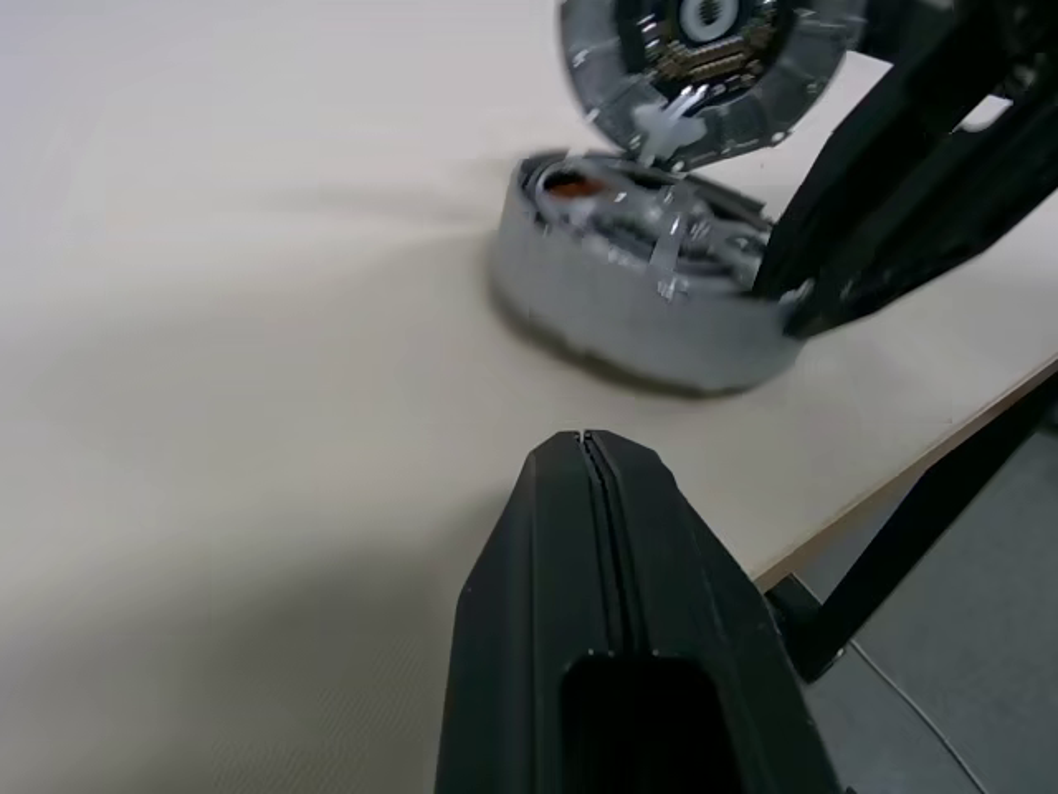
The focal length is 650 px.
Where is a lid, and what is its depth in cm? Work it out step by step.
Location: (691, 83)
Endpoints: (574, 85), (825, 85)
Size in the image = 825 − 574 = 251 px
Physical size ≈ 6.1 cm
Distance from the camera = focal length × physical size ÷ size in the image = 650 × 6.1 ÷ 251 = 15.8 cm
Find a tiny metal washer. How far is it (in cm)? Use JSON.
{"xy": [625, 255], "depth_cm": 14.1}
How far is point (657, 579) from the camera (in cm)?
6.2
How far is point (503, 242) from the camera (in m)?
0.158
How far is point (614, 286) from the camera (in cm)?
14.0
